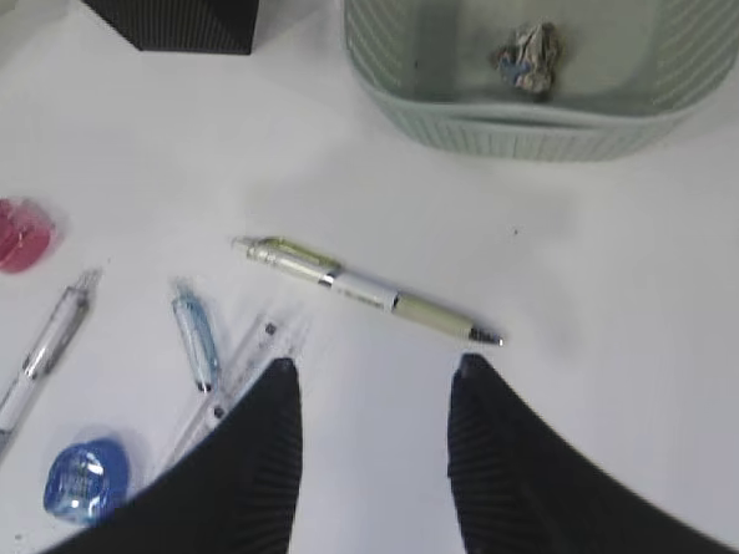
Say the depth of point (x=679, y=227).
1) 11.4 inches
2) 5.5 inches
1
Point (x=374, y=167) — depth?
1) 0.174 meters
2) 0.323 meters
2
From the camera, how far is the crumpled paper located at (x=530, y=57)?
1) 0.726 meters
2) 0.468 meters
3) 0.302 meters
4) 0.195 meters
3
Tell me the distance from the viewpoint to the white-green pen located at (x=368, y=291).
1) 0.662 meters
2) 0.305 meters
2
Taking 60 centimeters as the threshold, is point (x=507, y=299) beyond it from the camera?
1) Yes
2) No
2
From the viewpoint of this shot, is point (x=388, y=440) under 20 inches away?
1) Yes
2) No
1
